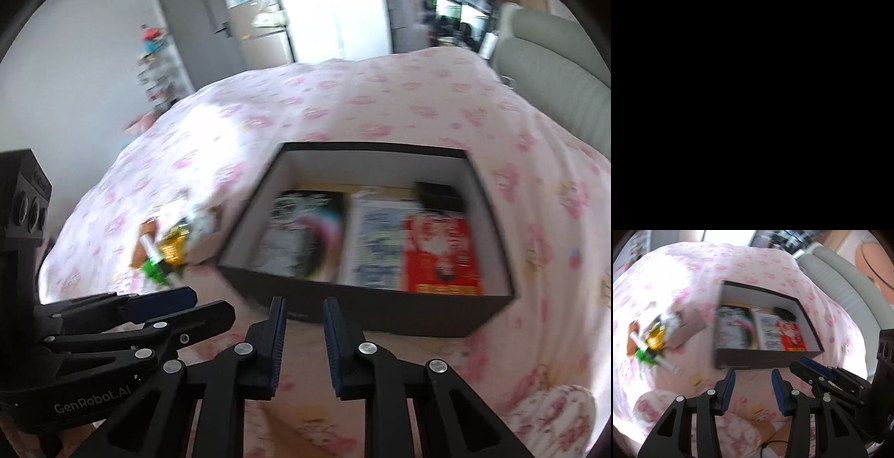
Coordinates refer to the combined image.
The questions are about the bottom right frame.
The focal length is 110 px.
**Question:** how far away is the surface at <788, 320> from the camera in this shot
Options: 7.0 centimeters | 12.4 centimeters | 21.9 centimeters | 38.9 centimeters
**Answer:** 38.9 centimeters

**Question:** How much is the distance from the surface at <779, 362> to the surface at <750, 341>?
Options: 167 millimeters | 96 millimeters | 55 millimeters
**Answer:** 96 millimeters

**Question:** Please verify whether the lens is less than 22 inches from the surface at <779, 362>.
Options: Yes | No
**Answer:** Yes

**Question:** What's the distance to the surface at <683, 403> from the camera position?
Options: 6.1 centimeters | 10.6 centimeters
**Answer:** 6.1 centimeters

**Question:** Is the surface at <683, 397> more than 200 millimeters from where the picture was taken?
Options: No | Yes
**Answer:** No

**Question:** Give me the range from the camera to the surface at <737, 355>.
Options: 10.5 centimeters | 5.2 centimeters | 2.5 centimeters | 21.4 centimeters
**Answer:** 21.4 centimeters

